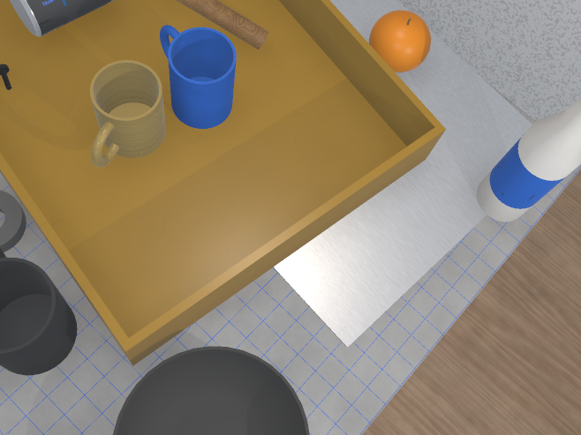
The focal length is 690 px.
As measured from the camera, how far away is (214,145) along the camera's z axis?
2.574 feet

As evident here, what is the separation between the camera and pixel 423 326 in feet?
2.43

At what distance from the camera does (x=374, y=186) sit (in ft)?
2.45

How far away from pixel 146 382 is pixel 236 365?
0.09m

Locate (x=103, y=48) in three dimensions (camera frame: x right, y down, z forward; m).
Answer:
(-0.219, -0.198, 0.813)

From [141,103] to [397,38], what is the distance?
11.93 inches

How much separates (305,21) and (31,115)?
339 millimetres

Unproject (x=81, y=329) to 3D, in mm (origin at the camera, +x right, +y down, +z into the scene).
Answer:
(-208, 112, 698)

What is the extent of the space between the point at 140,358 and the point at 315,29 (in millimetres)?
433

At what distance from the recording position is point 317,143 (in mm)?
801

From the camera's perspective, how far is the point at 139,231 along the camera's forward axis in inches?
29.02

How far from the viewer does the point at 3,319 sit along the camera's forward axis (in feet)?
2.26

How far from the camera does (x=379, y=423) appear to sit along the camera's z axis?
1434mm

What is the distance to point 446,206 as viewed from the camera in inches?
31.30

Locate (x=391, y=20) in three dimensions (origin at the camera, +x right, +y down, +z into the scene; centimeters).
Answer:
(11.8, -22.9, 80.3)

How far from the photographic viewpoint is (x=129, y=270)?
2.364ft
